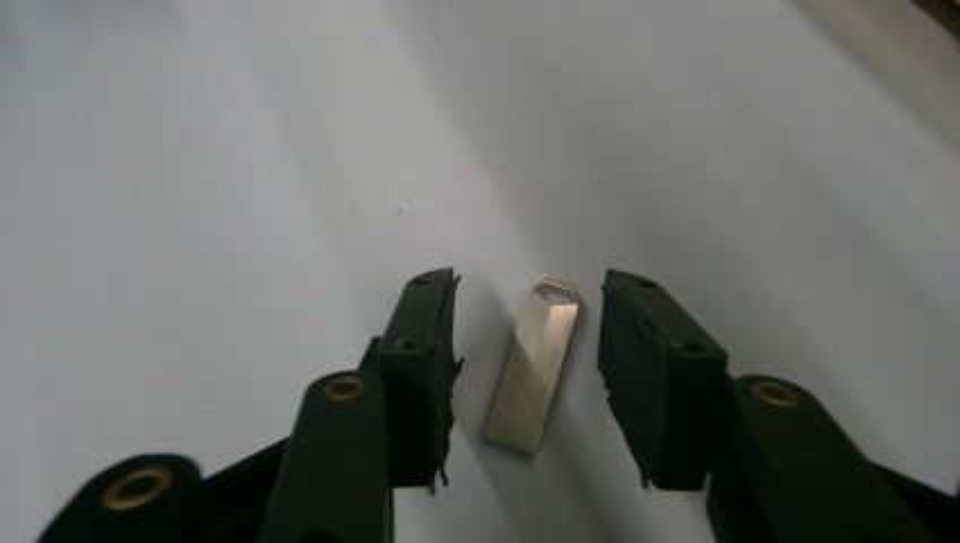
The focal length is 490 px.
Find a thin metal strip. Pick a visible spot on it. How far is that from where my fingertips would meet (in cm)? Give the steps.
Where the fingertips would meet: pixel (518, 299), depth: about 11.2 cm
Thin metal strip: pixel (515, 428), depth: about 10.5 cm
Forward = object depth - fingertip depth = 10.5 - 11.2 = -0.7 cm
Right of the fingertips: about -0.1 cm
Down from the fingertips: about 2.7 cm
Distance = sqrt(forward^2 + right^2 + down^2) = sqrt((-0.7)^2 + (-0.1)^2 + 2.7^2) = 2.8 cm
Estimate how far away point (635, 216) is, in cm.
12.4
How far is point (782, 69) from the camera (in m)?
0.138
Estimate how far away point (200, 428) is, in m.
0.112
